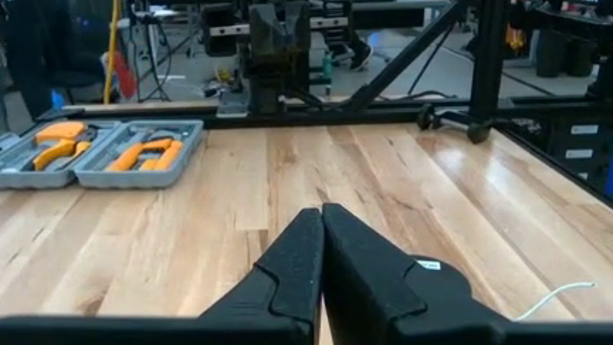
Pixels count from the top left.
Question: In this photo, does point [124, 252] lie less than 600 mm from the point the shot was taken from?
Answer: Yes.

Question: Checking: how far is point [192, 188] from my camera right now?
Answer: 553 mm.

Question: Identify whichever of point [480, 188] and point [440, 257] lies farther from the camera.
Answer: Point [480, 188].

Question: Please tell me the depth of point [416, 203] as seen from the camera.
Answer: 518 mm.

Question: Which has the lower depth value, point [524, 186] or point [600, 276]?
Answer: Point [600, 276].

